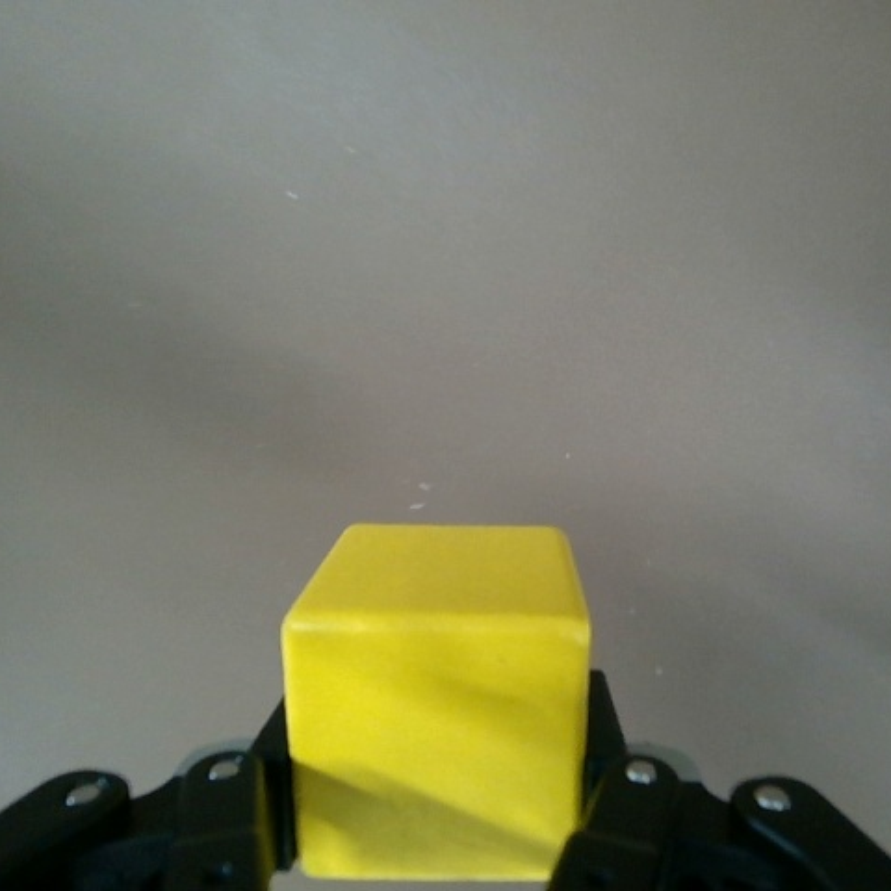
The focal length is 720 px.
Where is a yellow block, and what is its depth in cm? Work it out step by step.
Location: (435, 641)
Edges: (286, 702), (585, 702)
Apparent size = 585 − 286 = 299 px
Actual size ≈ 4.9 cm
Depth = focal length × actual size ÷ apparent size = 720 × 4.9 ÷ 299 = 11.8 cm
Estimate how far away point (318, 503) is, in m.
0.365
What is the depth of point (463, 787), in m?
0.118
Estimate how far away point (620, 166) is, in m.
0.322
